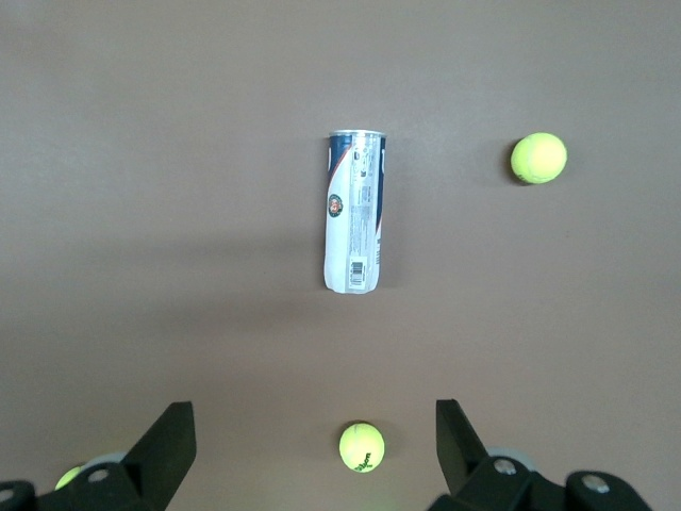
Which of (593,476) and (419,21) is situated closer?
(593,476)

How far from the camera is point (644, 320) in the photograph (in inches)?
24.47

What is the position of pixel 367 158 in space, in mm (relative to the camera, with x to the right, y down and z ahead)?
(31, -124, 515)

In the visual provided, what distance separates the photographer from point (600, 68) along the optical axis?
0.556 meters

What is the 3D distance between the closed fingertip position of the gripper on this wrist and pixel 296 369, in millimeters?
493

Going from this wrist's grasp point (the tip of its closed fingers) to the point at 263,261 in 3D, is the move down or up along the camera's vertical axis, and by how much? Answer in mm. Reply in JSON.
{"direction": "up", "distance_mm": 54}

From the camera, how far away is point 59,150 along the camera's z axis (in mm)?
579

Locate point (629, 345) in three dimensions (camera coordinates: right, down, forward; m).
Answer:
(0.441, 0.136, 0.629)

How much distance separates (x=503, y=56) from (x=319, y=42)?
0.250 meters

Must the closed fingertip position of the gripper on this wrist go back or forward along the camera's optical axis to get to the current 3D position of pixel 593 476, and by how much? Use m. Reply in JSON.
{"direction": "back", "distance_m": 0.068}

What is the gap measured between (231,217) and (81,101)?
259mm

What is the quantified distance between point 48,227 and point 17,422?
12.84 inches

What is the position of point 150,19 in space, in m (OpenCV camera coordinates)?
(-0.258, -0.319, 0.547)

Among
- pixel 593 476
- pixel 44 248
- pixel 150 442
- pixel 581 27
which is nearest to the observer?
pixel 593 476

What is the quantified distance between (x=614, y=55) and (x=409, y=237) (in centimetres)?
36.9

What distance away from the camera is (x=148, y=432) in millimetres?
138

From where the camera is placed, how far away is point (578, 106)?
56.6cm

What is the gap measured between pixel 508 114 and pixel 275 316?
44.3 cm

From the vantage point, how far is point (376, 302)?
62.0 centimetres

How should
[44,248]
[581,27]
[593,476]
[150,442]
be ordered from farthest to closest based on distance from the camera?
1. [44,248]
2. [581,27]
3. [150,442]
4. [593,476]

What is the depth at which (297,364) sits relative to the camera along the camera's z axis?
0.637 metres

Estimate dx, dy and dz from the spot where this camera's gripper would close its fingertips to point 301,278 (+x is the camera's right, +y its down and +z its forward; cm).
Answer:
(-5.1, -2.8, 45.0)

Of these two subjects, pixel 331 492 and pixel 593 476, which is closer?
pixel 593 476

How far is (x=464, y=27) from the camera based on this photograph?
548 millimetres

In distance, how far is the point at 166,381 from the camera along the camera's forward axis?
0.643 m

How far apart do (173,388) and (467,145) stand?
575 millimetres

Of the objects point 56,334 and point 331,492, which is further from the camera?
point 331,492
